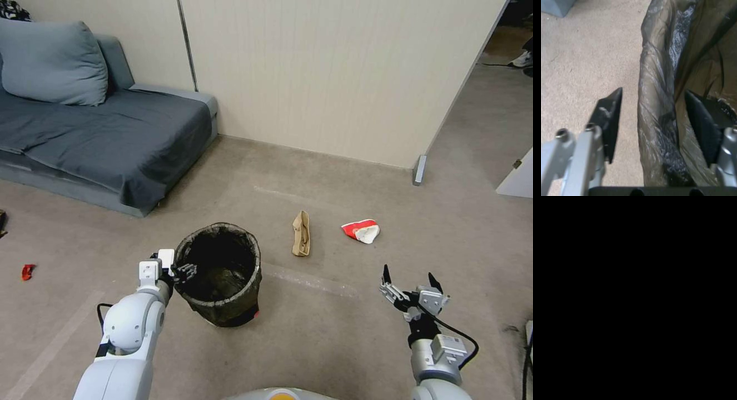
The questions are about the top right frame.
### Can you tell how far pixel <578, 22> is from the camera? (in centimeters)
47.9 centimeters

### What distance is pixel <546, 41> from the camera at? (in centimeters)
44.8 centimeters

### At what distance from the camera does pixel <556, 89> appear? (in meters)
0.382 meters

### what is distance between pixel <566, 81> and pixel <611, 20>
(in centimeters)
22.1 centimeters

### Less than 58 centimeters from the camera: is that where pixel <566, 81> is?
yep

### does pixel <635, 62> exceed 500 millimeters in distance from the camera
nope

